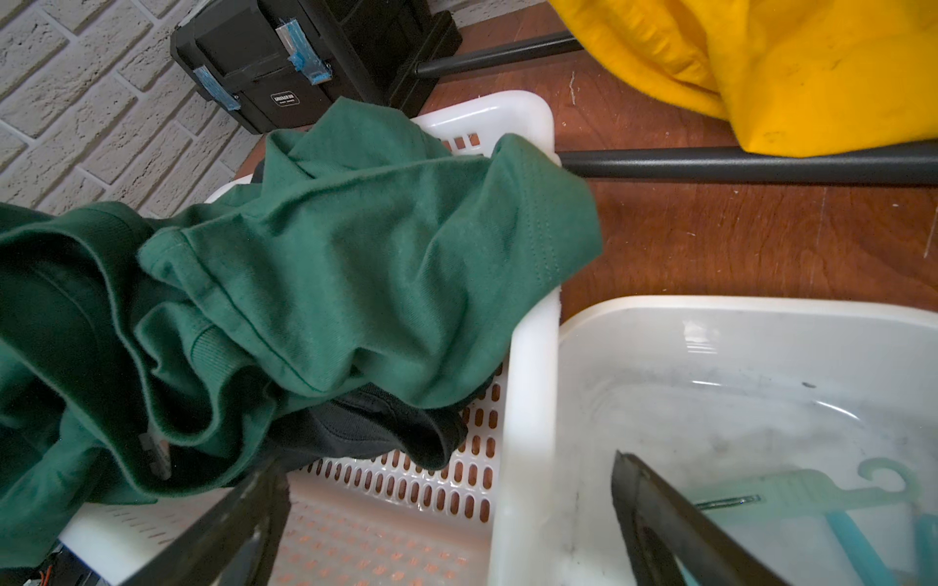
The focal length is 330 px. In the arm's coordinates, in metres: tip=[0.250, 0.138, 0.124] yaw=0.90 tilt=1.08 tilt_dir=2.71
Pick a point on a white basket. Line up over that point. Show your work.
White basket: at (386, 521)
Spot straight below the gripper: (536, 493)
Error right in the picture ≈ -0.091 m
Error up in the picture ≈ -0.014 m
Picture right, in the arm's axes = (cos(yaw), sin(yaw)) = (cos(0.90), sin(0.90)) = (0.622, 0.783)
Picture up, in the arm's axes = (-sin(yaw), cos(yaw)) = (-0.783, 0.622)
Move = error right * picture right + error up * picture up = -0.091 * (0.622, 0.783) + (-0.014) * (-0.783, 0.622) = (-0.046, -0.080) m
Target = tip + move = (0.250, 0.138) + (-0.046, -0.080) = (0.204, 0.058) m
Length of the move = sqrt((-0.046)^2 + (-0.080)^2) = 0.092 m
Lined up already (within 0.02 m)? 0.092 >= 0.02, so no
